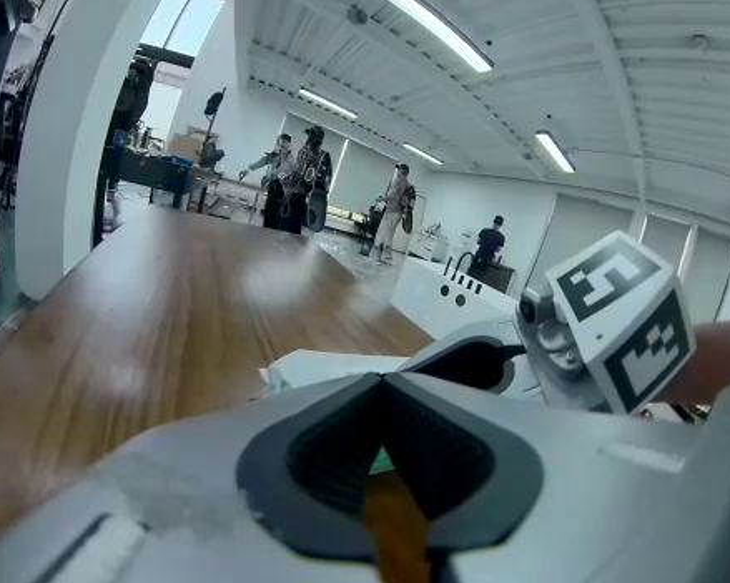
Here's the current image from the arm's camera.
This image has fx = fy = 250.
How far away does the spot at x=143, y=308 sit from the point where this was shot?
around 27 centimeters
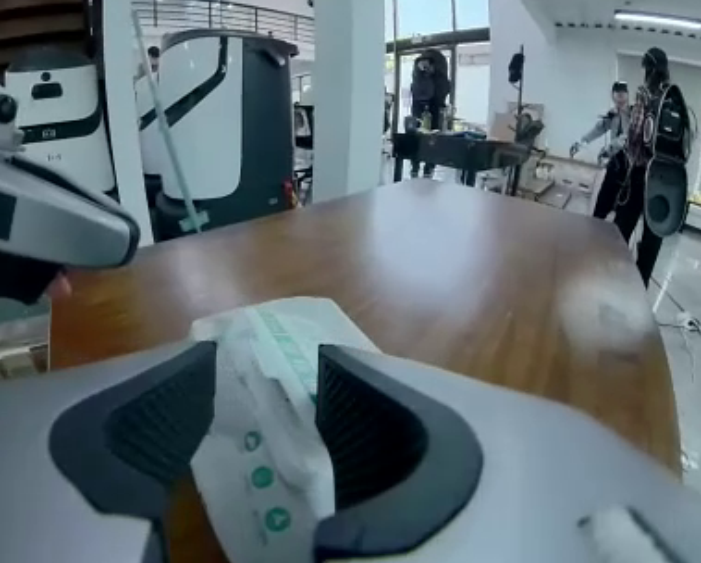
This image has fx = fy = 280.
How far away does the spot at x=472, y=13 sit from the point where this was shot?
around 423 centimeters
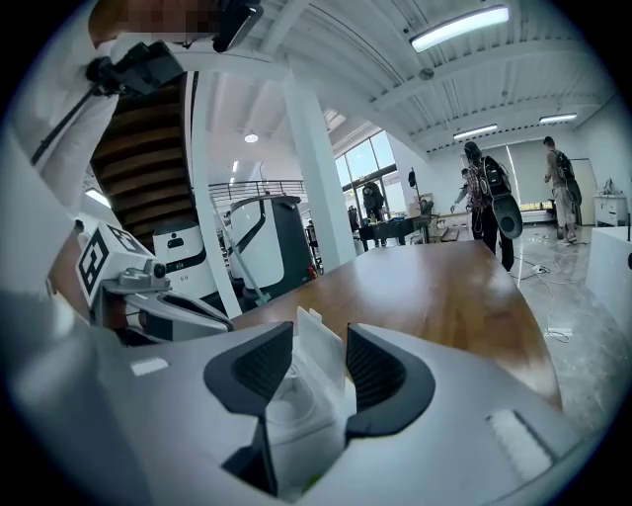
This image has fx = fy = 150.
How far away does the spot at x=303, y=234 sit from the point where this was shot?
around 147 centimeters
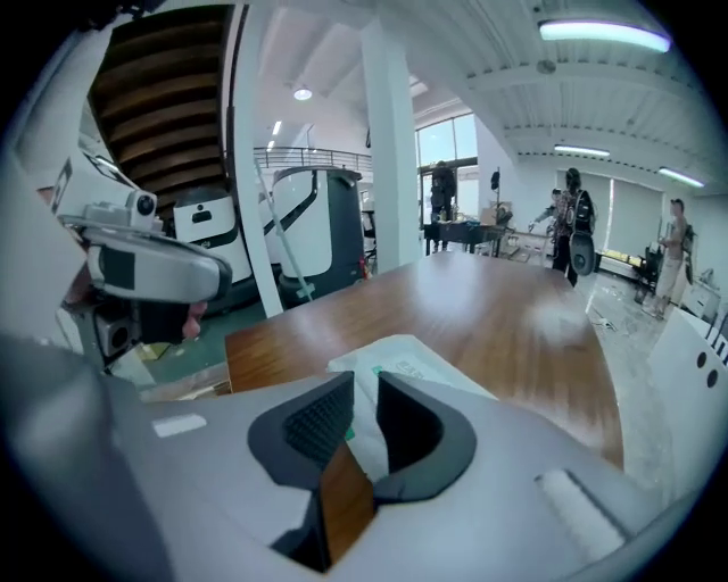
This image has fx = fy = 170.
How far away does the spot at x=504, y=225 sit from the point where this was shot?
around 202 centimeters
